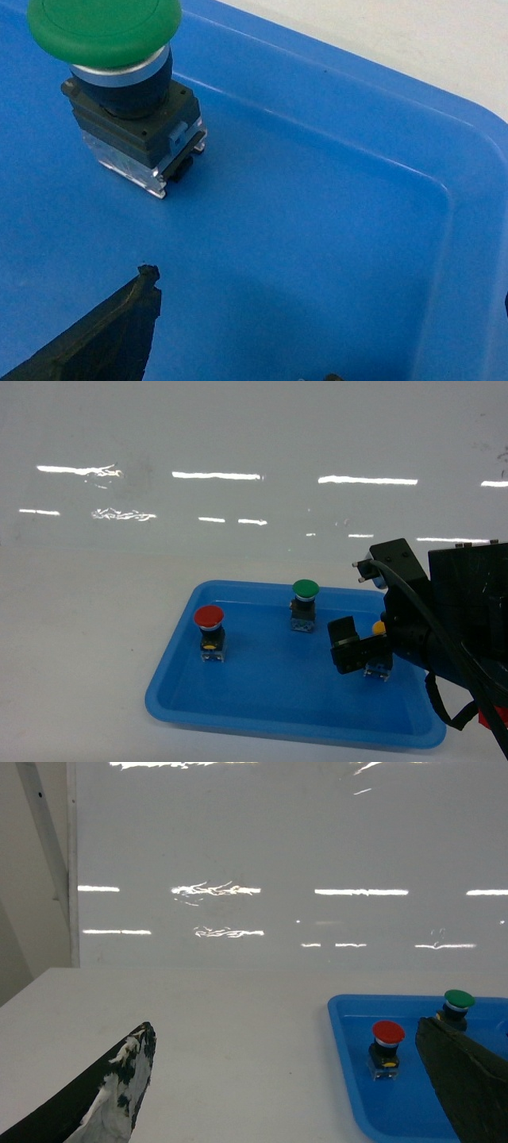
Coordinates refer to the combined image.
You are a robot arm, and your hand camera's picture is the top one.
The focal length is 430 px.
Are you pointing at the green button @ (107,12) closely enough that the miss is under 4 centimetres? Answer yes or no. No.
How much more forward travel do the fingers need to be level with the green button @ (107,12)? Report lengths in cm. 4.4 centimetres from the fingertips.
